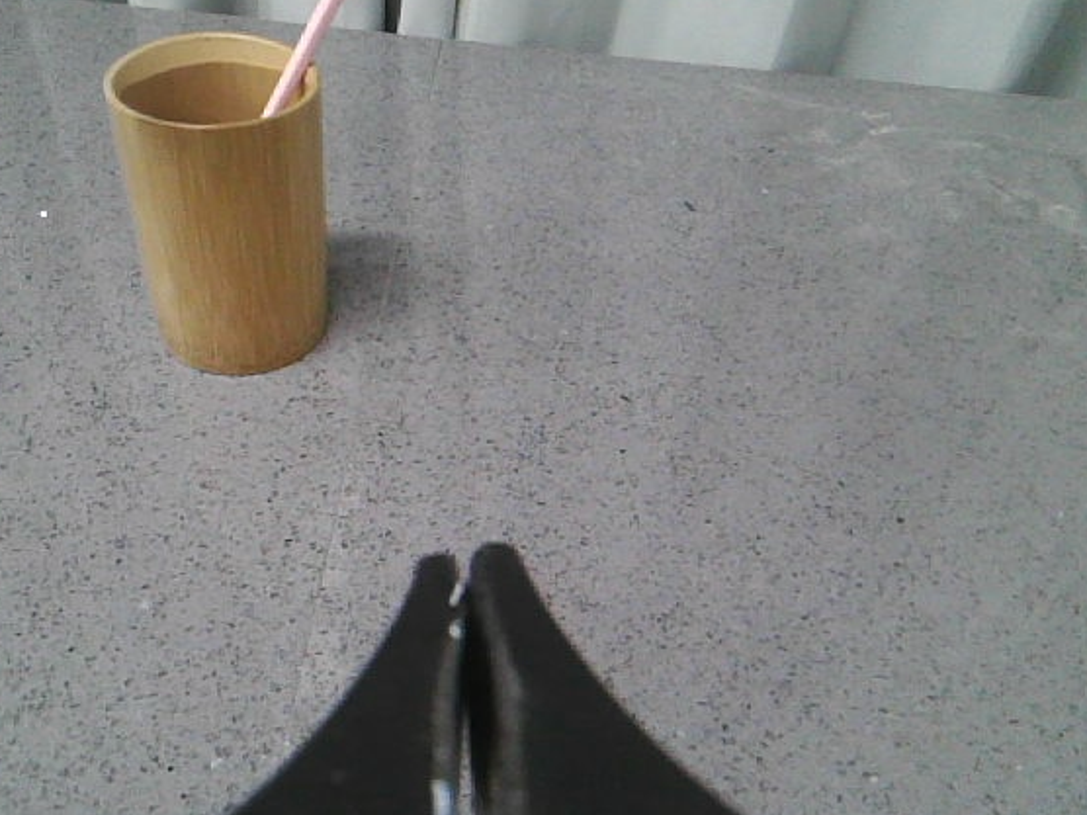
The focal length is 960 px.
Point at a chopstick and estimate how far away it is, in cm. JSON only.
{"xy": [327, 8], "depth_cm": 38.5}
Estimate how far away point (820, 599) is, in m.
0.374
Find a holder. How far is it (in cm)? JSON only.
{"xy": [231, 208], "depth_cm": 37.5}
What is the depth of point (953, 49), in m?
0.711
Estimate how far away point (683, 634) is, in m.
0.359
